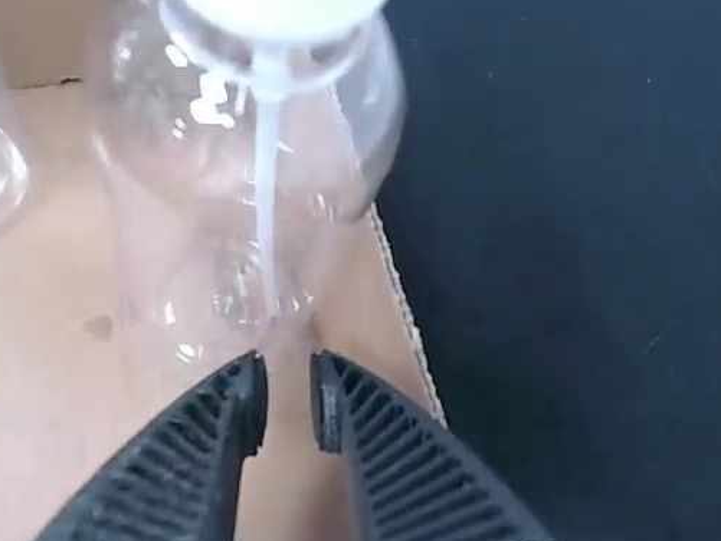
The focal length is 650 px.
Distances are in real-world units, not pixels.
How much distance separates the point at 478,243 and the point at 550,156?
4.1 centimetres

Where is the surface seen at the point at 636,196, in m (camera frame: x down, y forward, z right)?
(-0.023, 0.204, 0.084)

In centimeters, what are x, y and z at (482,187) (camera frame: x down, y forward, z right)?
(-2.4, 19.2, 3.5)

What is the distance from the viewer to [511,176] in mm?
196

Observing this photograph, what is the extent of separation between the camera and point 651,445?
17.1cm

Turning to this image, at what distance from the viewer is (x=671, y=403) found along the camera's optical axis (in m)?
0.177

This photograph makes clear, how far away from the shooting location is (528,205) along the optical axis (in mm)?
193

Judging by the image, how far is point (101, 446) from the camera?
14.5 cm

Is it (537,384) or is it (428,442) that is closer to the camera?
(428,442)

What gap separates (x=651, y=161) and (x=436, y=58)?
7.5 cm

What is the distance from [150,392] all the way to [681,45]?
0.214m

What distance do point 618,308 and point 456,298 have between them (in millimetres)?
48

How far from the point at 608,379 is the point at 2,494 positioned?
14.9cm

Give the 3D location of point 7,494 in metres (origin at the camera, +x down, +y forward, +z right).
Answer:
(0.048, 0.138, -0.076)

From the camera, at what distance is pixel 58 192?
16.4cm

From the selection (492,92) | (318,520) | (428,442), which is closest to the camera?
(428,442)

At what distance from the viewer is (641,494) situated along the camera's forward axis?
165 mm

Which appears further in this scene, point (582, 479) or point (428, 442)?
point (582, 479)

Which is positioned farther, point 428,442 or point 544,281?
point 544,281

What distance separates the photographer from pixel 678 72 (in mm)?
232

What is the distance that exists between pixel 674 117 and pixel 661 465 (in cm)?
11.7

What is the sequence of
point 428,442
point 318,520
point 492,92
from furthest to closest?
point 492,92, point 318,520, point 428,442

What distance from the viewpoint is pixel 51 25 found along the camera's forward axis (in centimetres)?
15.9
